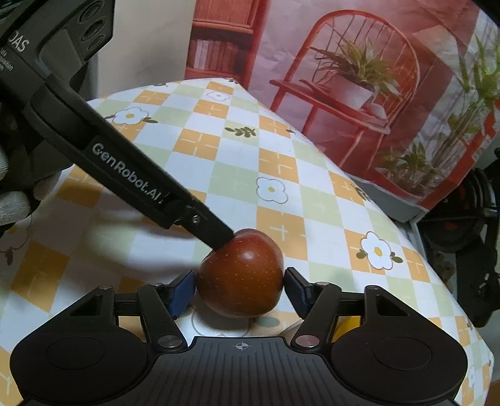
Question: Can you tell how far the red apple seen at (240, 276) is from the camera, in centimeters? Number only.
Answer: 12.2

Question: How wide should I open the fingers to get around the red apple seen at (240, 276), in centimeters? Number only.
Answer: 5.5

